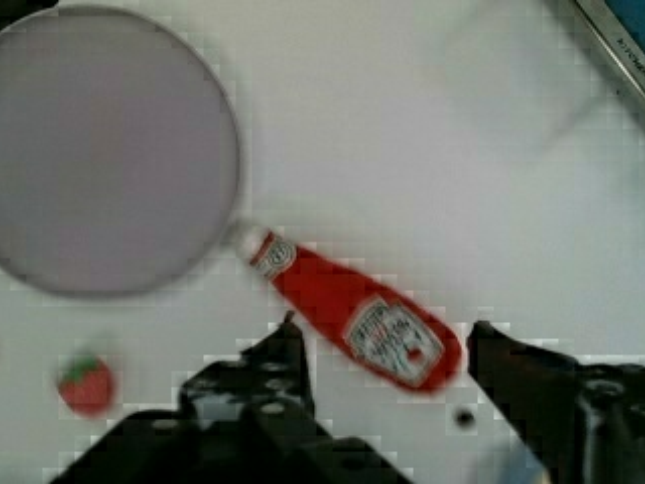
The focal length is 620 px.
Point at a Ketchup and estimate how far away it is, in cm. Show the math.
Pixel: (351, 311)
Edges: (337, 346), (374, 281)
Size in the image = sqrt((374 - 337)^2 + (346 - 281)^2) = 75 px
Physical size: about 6.0 cm
Distance = focal length * physical size / size in the image = 620 * 6.0 / 75 = 49.6 cm
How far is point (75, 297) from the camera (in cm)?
53.2
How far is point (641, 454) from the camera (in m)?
0.10
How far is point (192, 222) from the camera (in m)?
0.52
